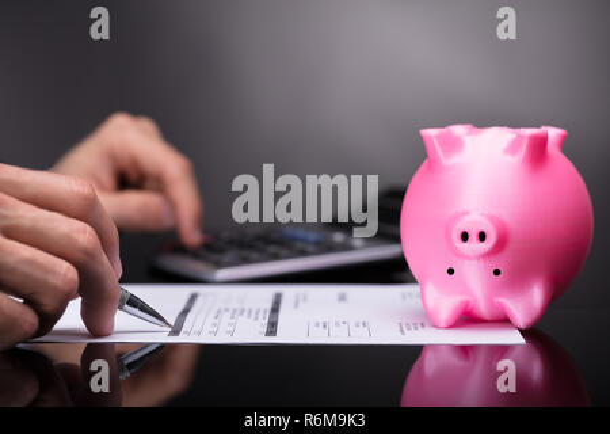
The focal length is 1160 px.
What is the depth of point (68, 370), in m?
0.575
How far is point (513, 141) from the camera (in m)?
0.625
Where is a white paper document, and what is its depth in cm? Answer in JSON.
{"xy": [283, 318], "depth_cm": 67.8}
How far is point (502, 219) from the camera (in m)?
0.616
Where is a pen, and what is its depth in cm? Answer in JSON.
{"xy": [140, 309], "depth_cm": 64.4}
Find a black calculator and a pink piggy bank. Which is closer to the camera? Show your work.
Black calculator: at (285, 247), depth ≈ 87.8 cm
Pink piggy bank: at (495, 223), depth ≈ 61.4 cm
Comparison: 61.4 < 87.8
Closer: pink piggy bank
